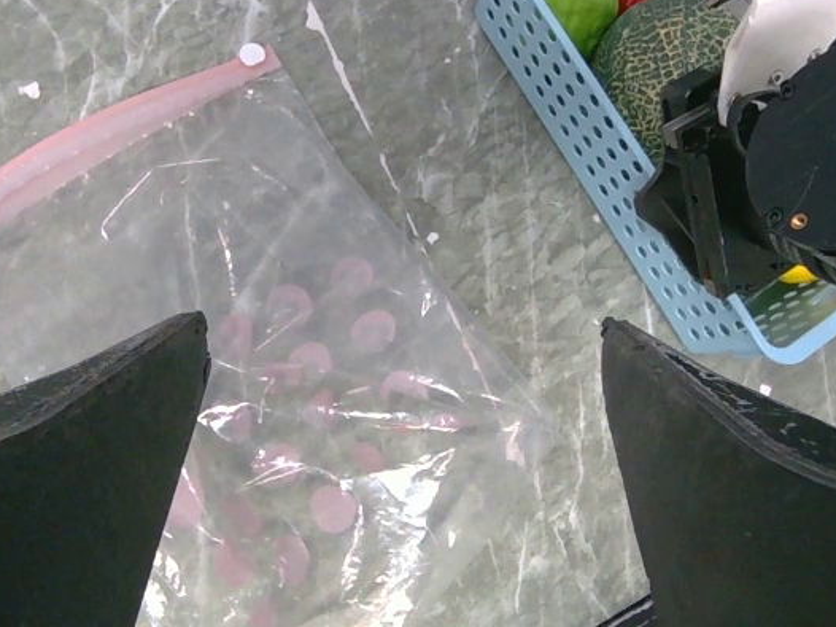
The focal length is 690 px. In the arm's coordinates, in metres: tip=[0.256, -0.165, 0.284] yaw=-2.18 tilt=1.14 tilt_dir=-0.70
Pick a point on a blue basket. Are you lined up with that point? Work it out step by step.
Blue basket: pixel (779, 325)
Where the gripper would land, going straight down: (332, 384)
Error right in the image ≈ 0.243 m
Error up in the image ≈ 0.034 m
Image right, in the arm's axes = (cos(yaw), sin(yaw)) = (cos(-2.18), sin(-2.18)) = (-0.572, -0.820)
Image up, in the arm's axes = (-sin(yaw), cos(yaw)) = (0.820, -0.572)
Move = error right × image right + error up × image up = 0.243 × (-0.572, -0.820) + 0.034 × (0.820, -0.572) = (-0.111, -0.219) m
Goal = tip + move = (0.256, -0.165) + (-0.111, -0.219) = (0.145, -0.384) m
Length of the move = √((-0.111)² + (-0.219)²) = 0.246 m
Lined up (within 0.02 m)? 0.246 ≥ 0.02, so no
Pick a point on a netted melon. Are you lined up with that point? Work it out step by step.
Netted melon: pixel (666, 38)
Where the gripper would land, going straight down: (332, 384)
Error right in the image ≈ 0.160 m
Error up in the image ≈ 0.178 m
Image right, in the arm's axes = (cos(yaw), sin(yaw)) = (cos(-2.18), sin(-2.18)) = (-0.572, -0.820)
Image up, in the arm's axes = (-sin(yaw), cos(yaw)) = (0.820, -0.572)
Move = error right × image right + error up × image up = 0.160 × (-0.572, -0.820) + 0.178 × (0.820, -0.572) = (0.054, -0.233) m
Goal = tip + move = (0.256, -0.165) + (0.054, -0.233) = (0.310, -0.398) m
Length of the move = √(0.054² + (-0.233)²) = 0.239 m
Lined up (within 0.02 m)? 0.239 ≥ 0.02, so no
